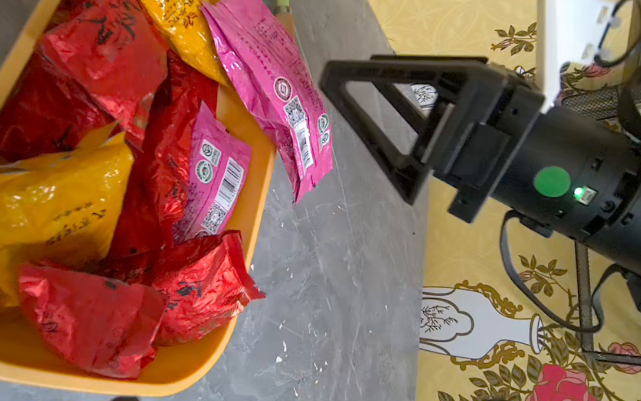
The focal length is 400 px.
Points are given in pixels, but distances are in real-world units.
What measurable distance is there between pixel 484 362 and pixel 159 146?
0.763 meters

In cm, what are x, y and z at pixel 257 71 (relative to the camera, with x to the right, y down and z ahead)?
(-4.0, -7.5, 24.5)

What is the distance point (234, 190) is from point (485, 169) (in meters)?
0.163

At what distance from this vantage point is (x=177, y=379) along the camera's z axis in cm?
21.4

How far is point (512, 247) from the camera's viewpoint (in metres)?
0.826

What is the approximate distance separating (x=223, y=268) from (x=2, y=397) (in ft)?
0.415

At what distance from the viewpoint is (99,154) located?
0.158m

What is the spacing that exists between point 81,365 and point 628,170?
262 millimetres

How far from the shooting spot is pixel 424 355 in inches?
32.69

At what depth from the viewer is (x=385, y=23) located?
0.736 m

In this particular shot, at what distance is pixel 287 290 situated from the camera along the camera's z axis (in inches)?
16.29

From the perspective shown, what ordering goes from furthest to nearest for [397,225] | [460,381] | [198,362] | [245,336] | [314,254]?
[460,381], [397,225], [314,254], [245,336], [198,362]

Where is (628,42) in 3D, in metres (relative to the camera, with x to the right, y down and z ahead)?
(0.529, -0.254, 0.704)

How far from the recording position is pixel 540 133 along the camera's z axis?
0.654 ft

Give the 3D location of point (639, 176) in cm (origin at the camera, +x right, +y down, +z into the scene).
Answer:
(14.8, -1.1, 19.2)

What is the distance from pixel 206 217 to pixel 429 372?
70.3cm

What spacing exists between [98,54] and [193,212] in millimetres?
108

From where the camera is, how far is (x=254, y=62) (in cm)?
24.5

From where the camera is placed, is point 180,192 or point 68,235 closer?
point 68,235

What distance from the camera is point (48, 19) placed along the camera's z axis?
163 mm

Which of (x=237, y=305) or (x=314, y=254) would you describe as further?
(x=314, y=254)

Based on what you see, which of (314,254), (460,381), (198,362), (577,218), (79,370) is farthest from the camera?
(460,381)

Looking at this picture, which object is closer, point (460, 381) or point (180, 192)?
point (180, 192)
